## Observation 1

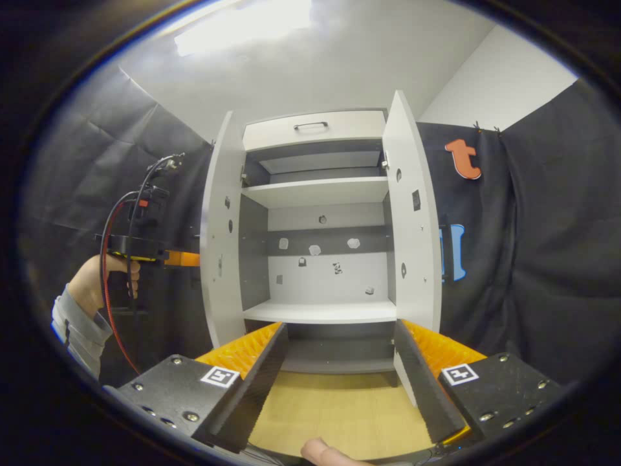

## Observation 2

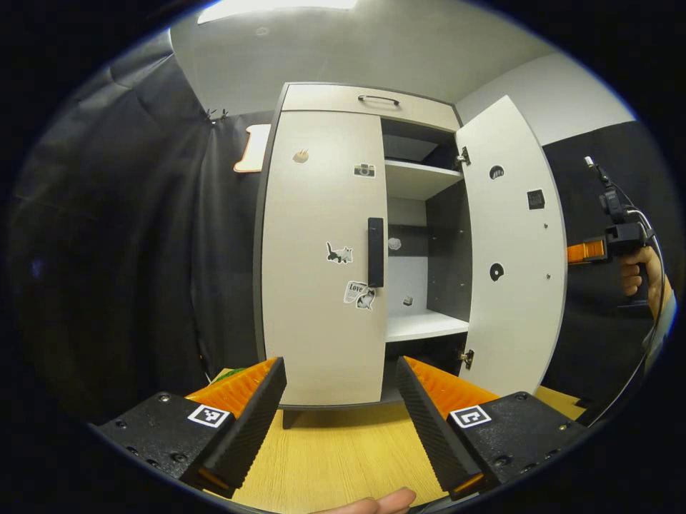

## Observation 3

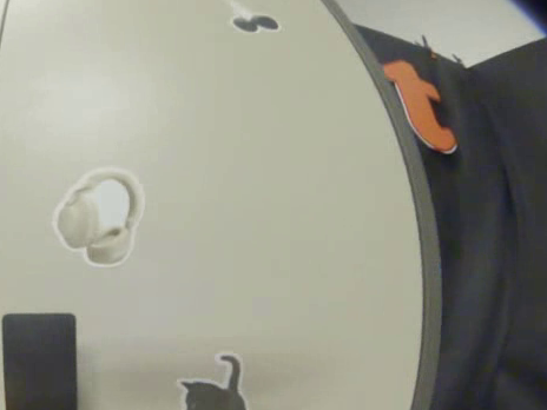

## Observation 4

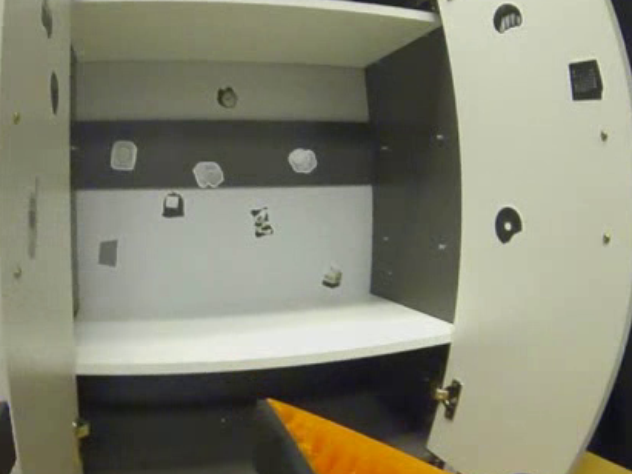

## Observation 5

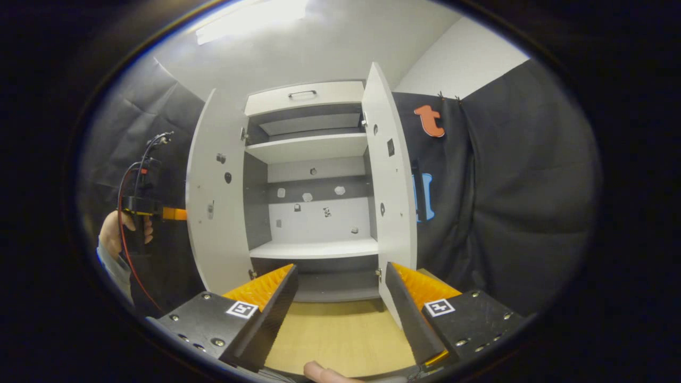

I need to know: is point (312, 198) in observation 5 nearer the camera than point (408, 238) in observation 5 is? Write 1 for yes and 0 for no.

0

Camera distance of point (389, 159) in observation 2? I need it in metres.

0.755 meters

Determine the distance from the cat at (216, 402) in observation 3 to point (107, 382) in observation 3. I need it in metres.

0.057 meters

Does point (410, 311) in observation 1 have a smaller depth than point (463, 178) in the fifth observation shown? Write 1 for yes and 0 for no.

1

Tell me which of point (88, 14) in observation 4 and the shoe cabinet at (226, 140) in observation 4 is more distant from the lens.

The shoe cabinet at (226, 140) in observation 4

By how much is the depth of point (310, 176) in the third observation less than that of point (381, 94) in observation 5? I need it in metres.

0.086 meters

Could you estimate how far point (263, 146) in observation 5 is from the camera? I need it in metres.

0.514 meters

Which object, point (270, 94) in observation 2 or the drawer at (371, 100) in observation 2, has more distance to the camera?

Point (270, 94) in observation 2

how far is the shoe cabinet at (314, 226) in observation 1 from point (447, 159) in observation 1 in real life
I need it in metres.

0.664 meters

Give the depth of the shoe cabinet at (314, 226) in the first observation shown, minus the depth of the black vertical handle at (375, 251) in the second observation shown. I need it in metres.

0.355 meters

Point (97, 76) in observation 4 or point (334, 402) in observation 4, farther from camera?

Point (334, 402) in observation 4

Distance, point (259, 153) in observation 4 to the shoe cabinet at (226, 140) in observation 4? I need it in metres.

0.058 meters

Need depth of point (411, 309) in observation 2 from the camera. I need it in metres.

0.779 meters

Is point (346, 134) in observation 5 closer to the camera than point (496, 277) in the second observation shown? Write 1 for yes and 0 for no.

0

